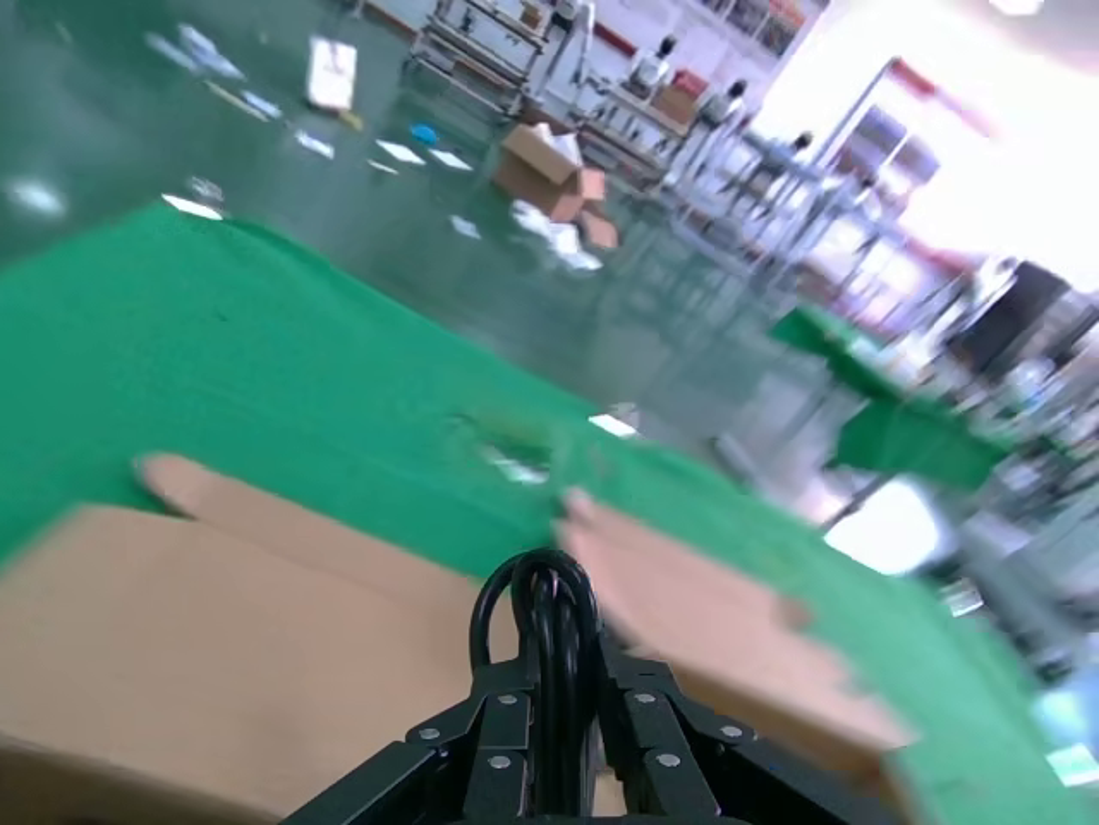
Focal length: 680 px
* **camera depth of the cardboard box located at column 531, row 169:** 4.272m
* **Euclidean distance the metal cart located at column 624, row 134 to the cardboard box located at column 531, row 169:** 2.948m
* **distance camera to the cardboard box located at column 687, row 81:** 6.726m
